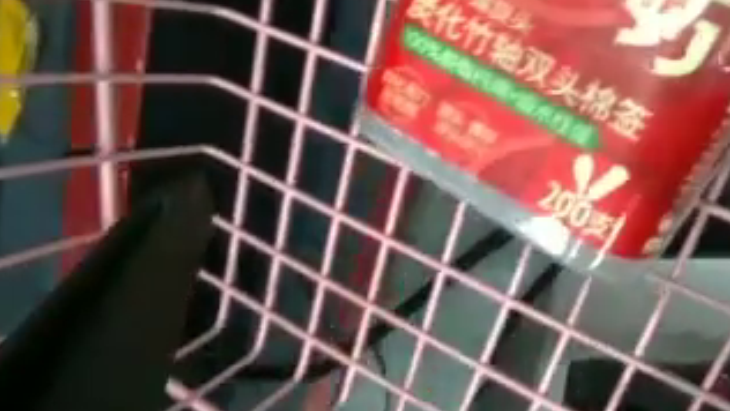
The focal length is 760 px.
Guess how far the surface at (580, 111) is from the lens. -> 19cm
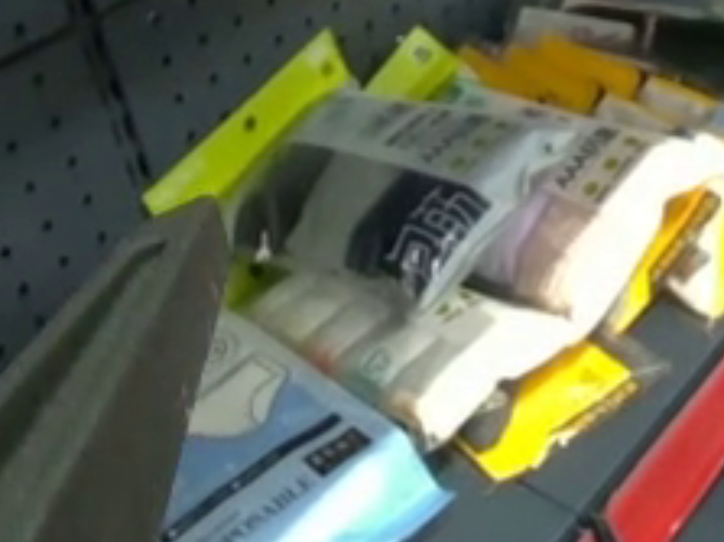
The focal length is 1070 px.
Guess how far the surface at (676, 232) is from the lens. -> 56cm
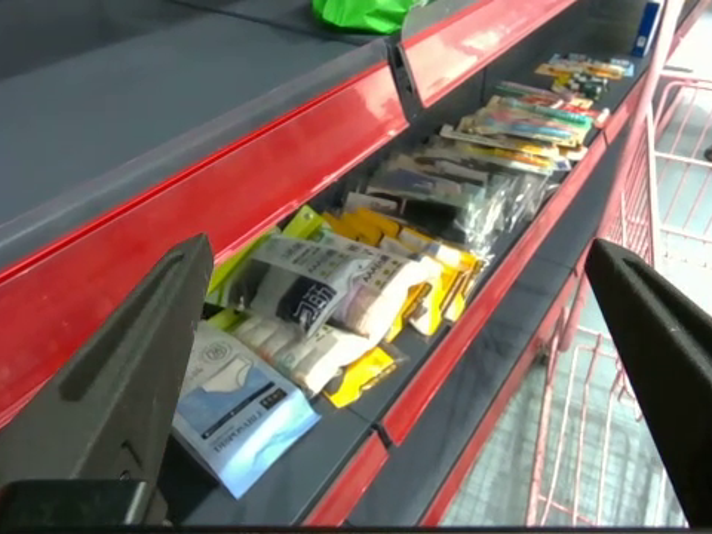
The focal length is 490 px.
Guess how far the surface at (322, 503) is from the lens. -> 50cm
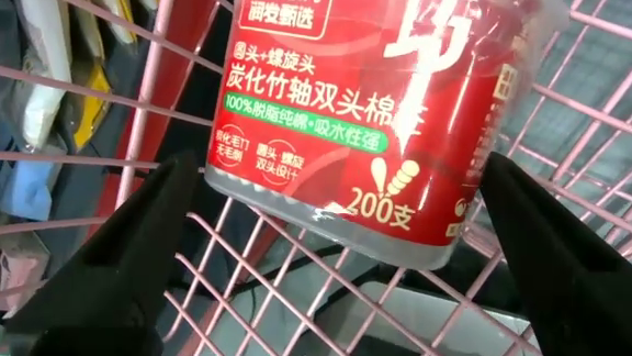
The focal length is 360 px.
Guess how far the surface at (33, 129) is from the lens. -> 39cm
